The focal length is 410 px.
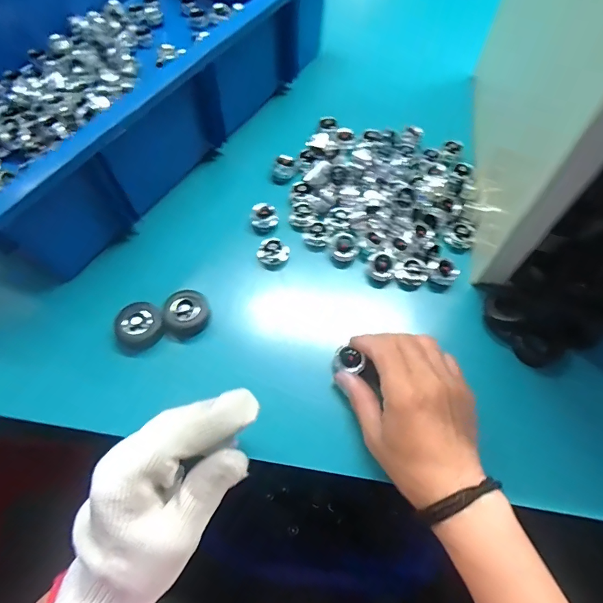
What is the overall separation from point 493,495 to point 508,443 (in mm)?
192

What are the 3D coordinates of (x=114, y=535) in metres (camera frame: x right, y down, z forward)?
(-0.099, 0.123, 0.216)

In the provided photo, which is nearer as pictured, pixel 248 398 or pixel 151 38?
pixel 248 398

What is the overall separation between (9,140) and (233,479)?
42.7 centimetres

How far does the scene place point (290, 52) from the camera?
47.6 centimetres

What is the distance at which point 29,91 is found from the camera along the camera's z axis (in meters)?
0.45

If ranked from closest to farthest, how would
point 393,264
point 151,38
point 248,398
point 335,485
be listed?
point 248,398 → point 393,264 → point 151,38 → point 335,485

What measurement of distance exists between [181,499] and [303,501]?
2.549 ft

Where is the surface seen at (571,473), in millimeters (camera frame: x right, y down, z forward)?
(261, 166, 395)

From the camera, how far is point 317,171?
40.6cm

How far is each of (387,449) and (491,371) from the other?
21.9 cm

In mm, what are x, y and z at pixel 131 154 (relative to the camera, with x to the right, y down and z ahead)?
(-144, -125, 347)

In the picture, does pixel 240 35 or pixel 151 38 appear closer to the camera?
pixel 240 35

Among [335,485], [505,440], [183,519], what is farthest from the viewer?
[335,485]

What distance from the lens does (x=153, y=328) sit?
33.4cm

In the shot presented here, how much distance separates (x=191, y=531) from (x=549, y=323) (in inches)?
11.97

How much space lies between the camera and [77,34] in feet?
1.72

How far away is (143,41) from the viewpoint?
528 millimetres

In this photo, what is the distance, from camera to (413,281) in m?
0.36

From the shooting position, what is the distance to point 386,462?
269 mm

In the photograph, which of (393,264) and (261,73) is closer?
(393,264)

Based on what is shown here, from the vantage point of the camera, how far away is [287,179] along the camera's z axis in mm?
420
